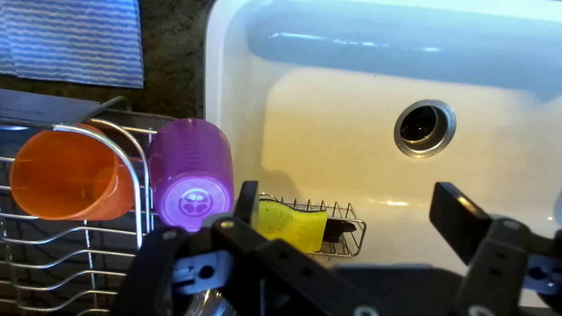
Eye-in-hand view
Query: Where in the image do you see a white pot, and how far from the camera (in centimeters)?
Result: I can't see the white pot here.
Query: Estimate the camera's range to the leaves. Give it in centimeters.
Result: I can't spot any leaves.
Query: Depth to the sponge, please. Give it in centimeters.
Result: 47.5 centimeters
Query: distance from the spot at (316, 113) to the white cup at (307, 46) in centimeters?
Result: I don't see any white cup in this image.
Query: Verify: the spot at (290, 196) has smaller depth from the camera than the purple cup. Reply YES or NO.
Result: NO
